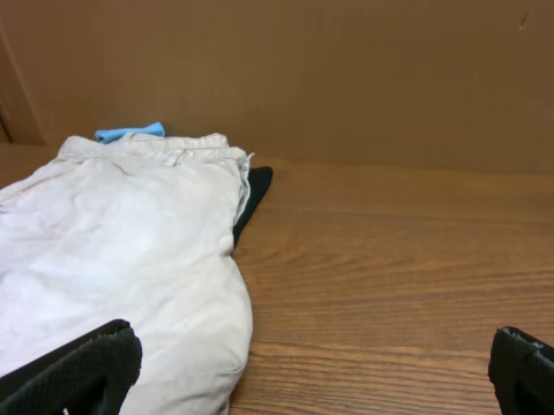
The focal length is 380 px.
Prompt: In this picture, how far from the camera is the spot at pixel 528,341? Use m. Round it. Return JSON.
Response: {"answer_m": 0.08}

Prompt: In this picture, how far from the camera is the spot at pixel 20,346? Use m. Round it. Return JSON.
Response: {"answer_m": 0.26}

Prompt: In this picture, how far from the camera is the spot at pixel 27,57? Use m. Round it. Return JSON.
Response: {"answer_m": 0.59}

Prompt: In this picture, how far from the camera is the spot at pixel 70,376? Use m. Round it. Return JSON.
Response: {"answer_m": 0.07}

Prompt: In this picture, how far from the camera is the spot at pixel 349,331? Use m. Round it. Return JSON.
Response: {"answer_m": 0.31}

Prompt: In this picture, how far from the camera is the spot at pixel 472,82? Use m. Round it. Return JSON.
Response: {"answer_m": 0.52}

